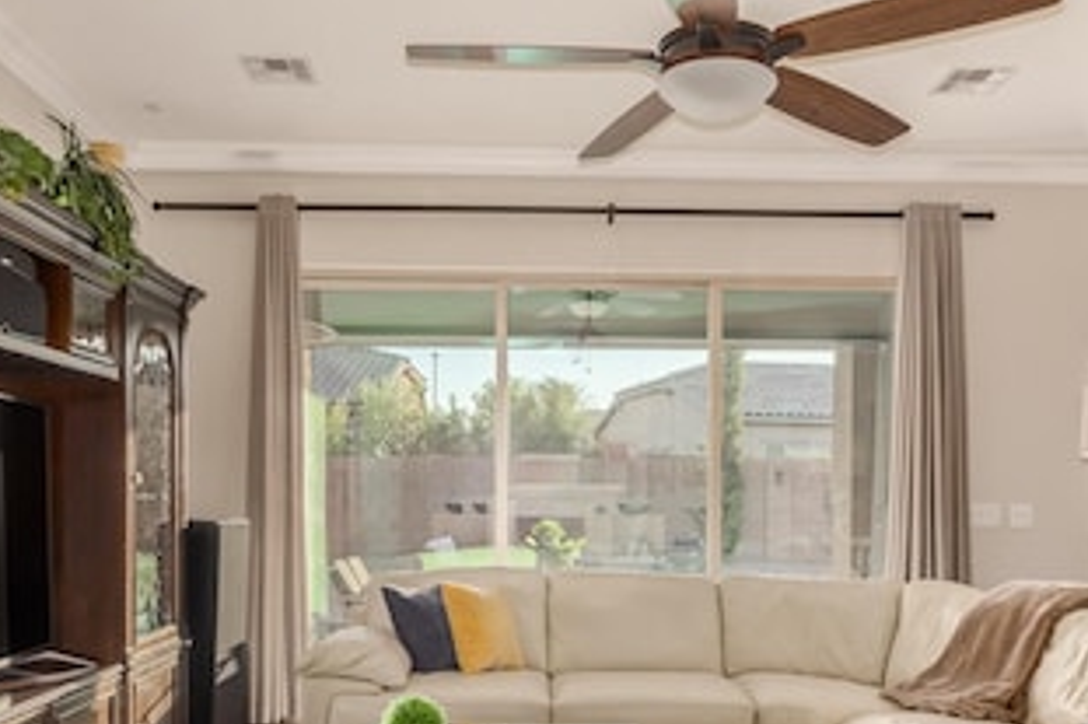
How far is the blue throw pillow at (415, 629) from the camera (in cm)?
435.2
